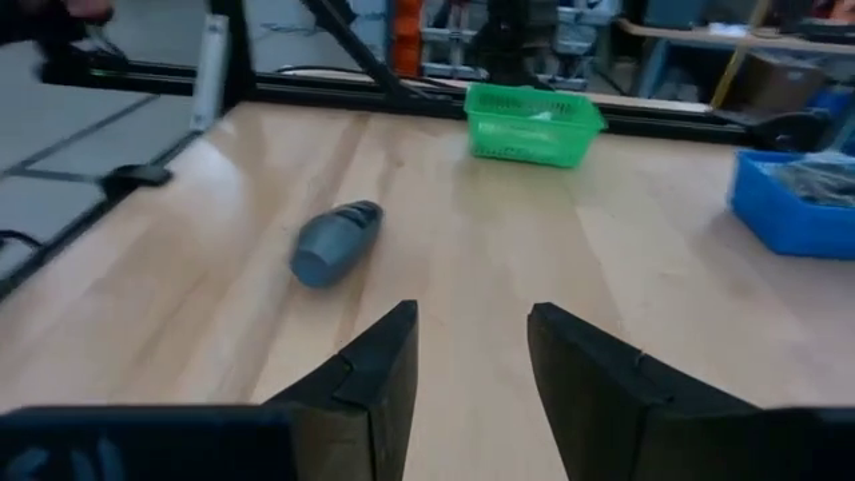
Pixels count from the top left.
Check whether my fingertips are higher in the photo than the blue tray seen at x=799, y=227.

no

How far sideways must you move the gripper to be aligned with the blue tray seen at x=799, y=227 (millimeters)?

right by 302 mm

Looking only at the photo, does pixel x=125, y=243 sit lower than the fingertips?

no

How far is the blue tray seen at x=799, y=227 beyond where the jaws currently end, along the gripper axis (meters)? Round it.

roughly 0.25 m

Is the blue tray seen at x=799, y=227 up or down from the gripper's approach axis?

down

